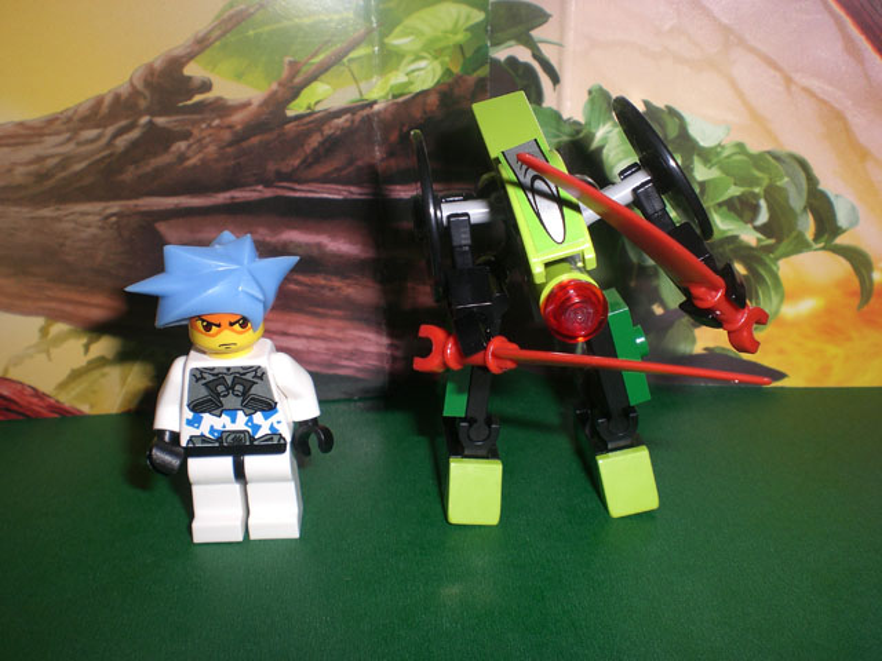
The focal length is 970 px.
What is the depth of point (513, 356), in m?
0.13
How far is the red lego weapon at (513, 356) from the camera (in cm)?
13.4
